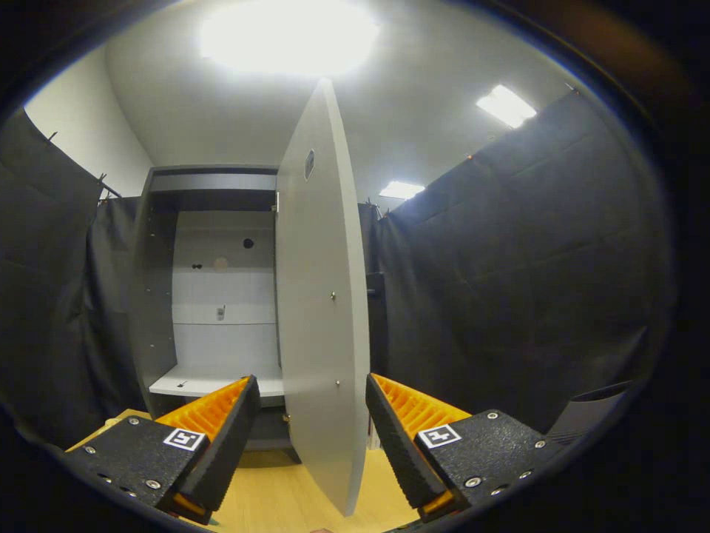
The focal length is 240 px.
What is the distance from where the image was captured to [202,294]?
0.577 m

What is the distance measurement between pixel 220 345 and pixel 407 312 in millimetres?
794

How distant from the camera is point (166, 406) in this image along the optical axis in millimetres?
303

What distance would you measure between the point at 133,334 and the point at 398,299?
1.043 meters

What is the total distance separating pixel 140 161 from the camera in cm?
134.6

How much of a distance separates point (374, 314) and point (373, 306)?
0.147ft

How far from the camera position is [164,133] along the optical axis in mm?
1333

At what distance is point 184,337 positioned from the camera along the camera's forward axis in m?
0.523

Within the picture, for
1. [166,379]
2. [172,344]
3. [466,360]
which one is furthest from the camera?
[466,360]

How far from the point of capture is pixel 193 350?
526 millimetres

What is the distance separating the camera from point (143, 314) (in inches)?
12.97

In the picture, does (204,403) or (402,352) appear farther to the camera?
(402,352)

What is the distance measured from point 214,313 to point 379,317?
0.769 metres

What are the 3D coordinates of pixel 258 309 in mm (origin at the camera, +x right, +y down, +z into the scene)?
(-273, 142, 644)

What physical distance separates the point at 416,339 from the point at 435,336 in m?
0.103

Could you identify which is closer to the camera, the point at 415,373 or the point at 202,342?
the point at 202,342

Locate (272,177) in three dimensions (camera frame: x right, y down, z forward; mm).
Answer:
(-169, -222, 467)

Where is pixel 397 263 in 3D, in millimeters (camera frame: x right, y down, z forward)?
(211, -16, 1185)

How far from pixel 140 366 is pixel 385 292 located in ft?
3.512

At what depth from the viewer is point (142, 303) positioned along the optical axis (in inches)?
13.04

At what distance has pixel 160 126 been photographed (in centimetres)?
122.1

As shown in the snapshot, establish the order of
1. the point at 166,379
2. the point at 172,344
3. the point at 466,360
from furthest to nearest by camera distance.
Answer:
the point at 466,360 > the point at 172,344 > the point at 166,379
